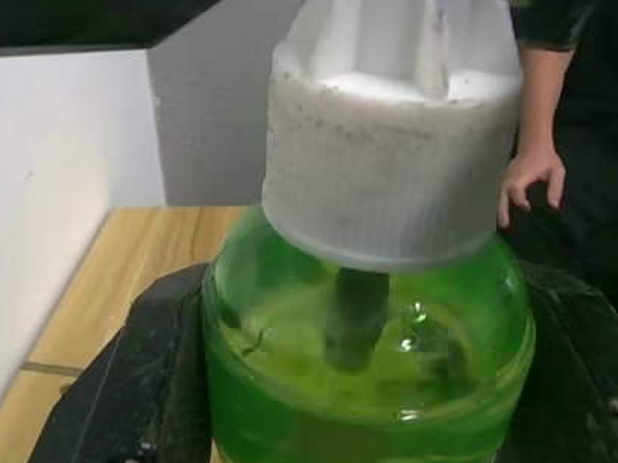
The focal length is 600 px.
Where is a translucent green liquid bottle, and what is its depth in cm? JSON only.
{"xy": [365, 389], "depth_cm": 6.4}
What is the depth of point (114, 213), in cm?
57.3
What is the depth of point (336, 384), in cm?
6.4
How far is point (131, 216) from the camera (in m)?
0.573
